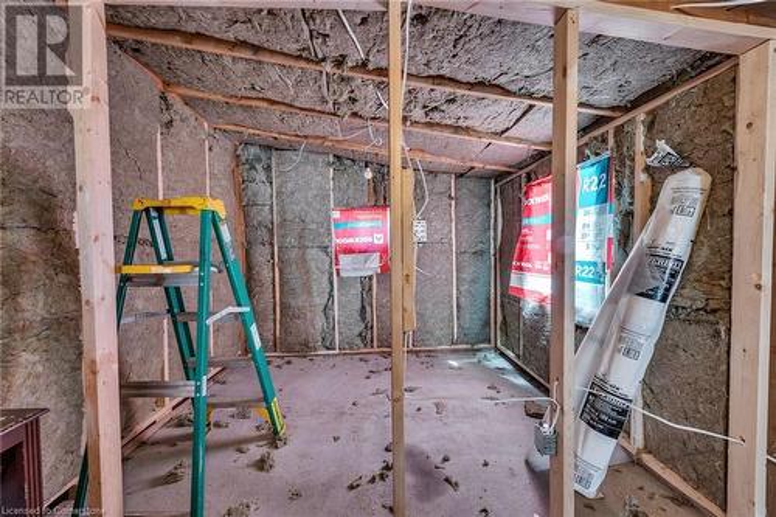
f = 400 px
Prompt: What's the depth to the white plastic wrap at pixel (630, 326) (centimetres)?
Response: Roughly 184.7 centimetres

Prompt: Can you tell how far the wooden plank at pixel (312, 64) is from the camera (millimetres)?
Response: Roughly 1952 millimetres

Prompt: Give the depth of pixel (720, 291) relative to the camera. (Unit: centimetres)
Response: Roughly 166.2 centimetres

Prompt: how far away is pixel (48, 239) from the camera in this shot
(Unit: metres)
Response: Roughly 1.673 metres

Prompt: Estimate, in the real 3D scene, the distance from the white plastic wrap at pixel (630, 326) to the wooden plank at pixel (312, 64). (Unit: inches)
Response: Roughly 76.9 inches

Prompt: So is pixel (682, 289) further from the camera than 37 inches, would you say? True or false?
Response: True

